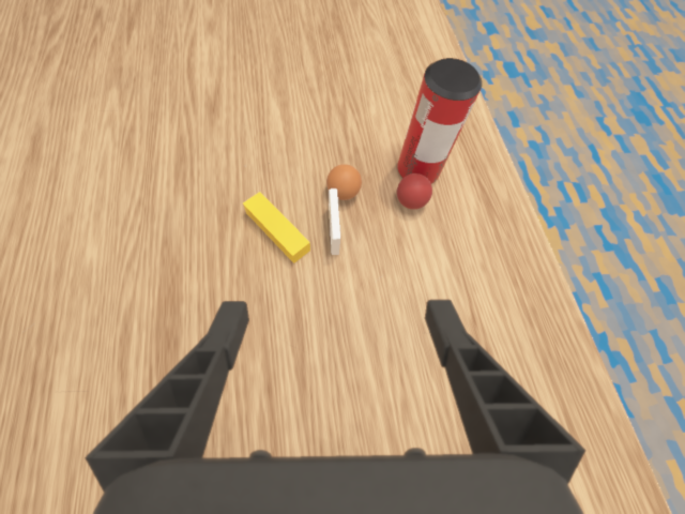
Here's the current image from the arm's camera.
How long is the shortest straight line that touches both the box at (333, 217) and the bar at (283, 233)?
2.3 centimeters.

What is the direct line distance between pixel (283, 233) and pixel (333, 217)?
5.6 centimeters.

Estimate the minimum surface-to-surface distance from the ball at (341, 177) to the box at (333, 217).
0.4 centimeters.

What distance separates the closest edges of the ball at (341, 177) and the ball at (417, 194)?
4.0 centimeters.

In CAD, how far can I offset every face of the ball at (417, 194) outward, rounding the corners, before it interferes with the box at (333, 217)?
6.9 centimeters.

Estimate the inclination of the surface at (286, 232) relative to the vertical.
90 degrees.

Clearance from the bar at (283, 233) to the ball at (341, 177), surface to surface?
5.9 centimeters.

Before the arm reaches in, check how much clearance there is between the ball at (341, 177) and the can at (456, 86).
5.3 centimeters.

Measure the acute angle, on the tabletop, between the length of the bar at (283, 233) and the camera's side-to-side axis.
47 degrees.

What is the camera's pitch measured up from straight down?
25 degrees.

